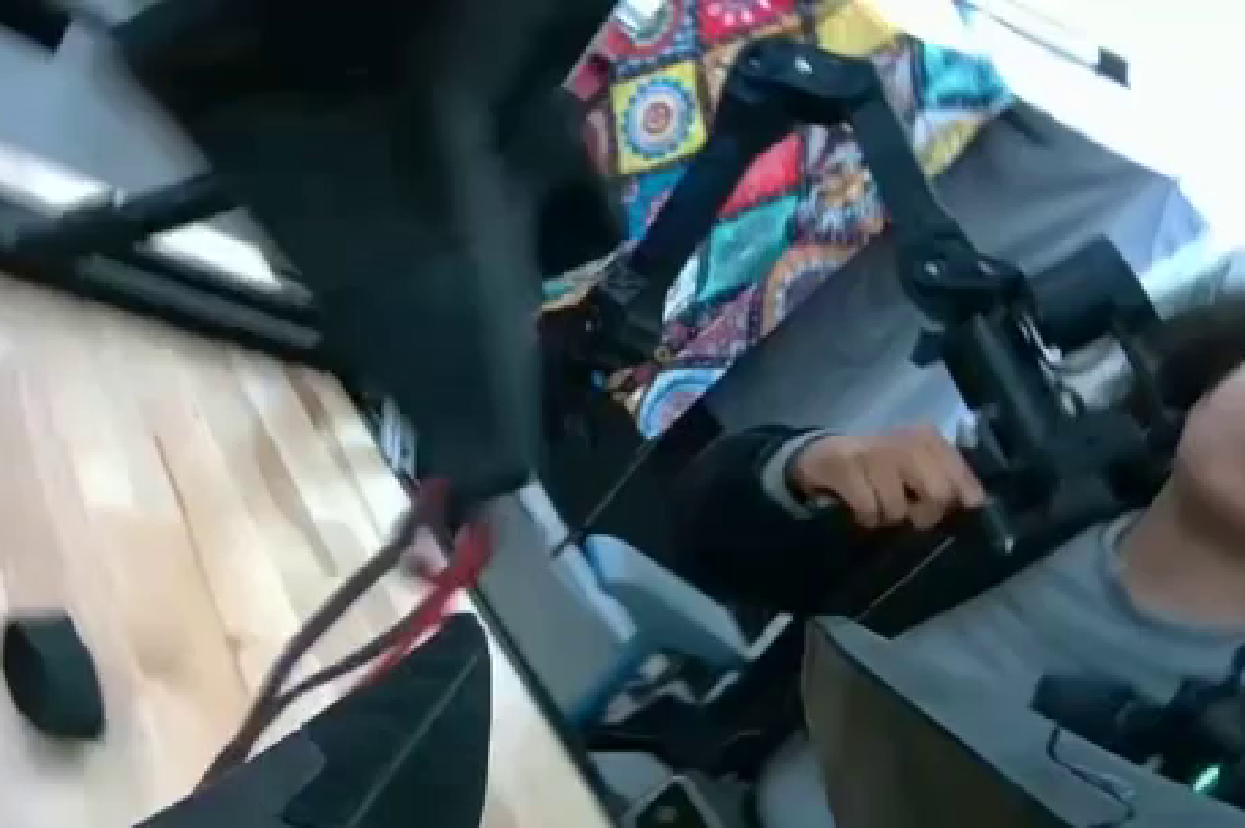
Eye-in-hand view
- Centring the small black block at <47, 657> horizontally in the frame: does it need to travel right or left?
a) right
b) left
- a) right
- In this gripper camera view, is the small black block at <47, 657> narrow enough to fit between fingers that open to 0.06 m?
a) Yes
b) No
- a) Yes
